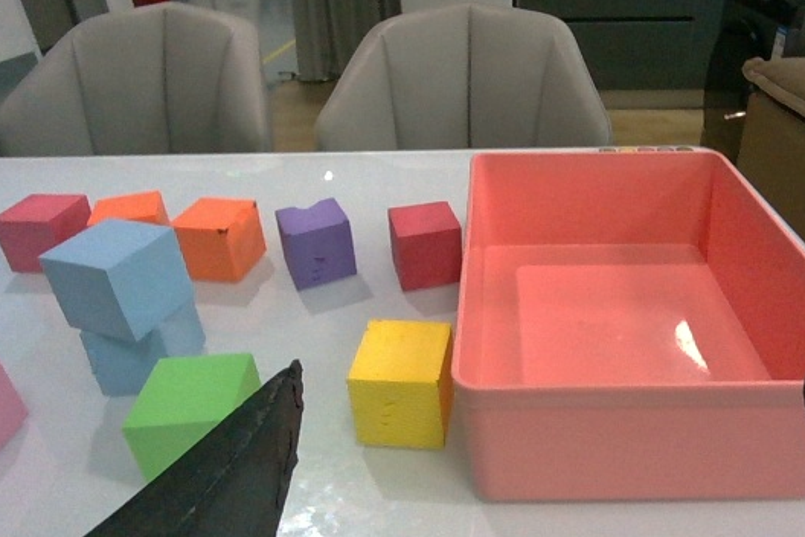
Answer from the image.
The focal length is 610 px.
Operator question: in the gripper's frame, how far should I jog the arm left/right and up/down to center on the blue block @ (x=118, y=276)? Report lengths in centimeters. left by 25.1 centimeters and down by 15.4 centimeters
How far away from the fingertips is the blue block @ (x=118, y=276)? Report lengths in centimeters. 39.2 centimeters
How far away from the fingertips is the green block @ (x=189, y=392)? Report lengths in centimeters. 34.4 centimeters
